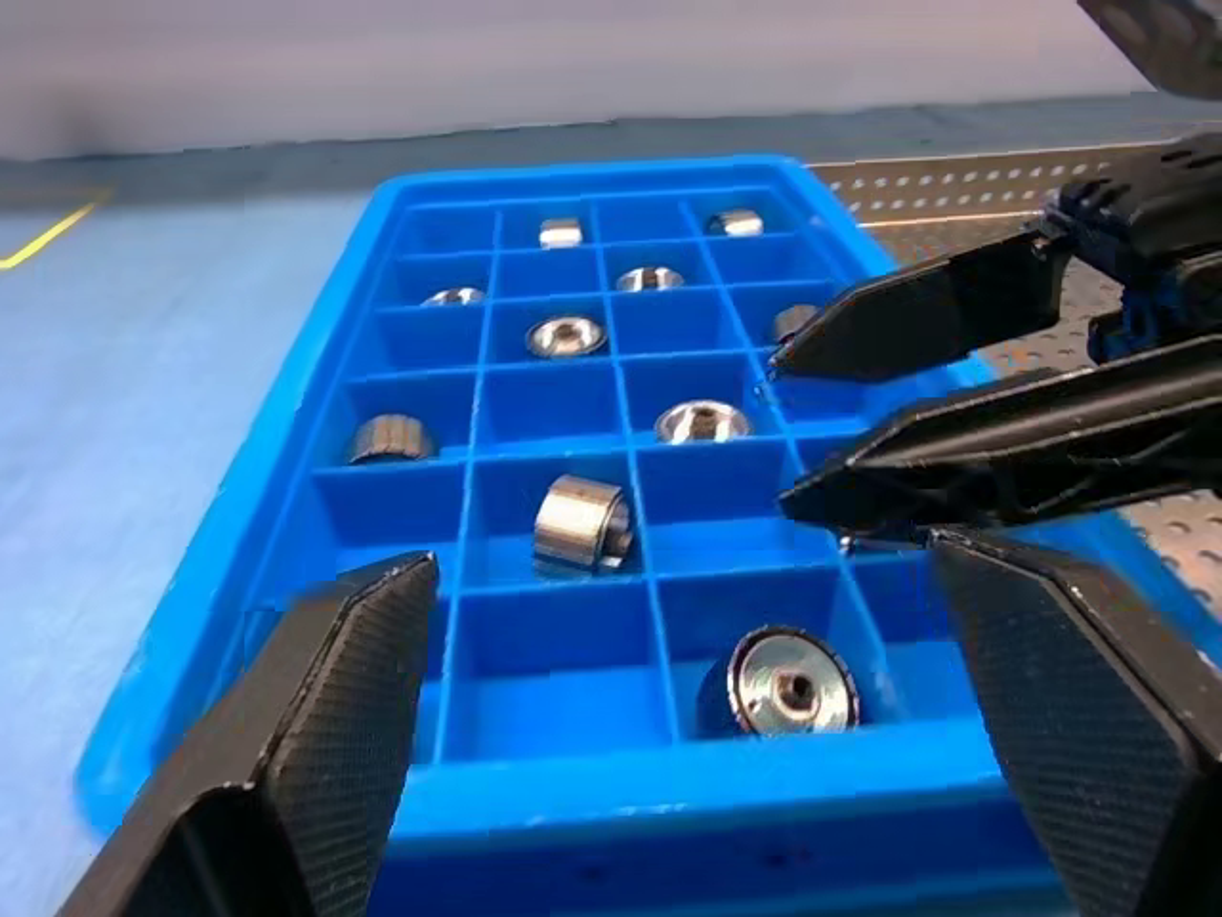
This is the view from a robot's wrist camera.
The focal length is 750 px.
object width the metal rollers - 3.0cm
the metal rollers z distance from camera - 21.9cm
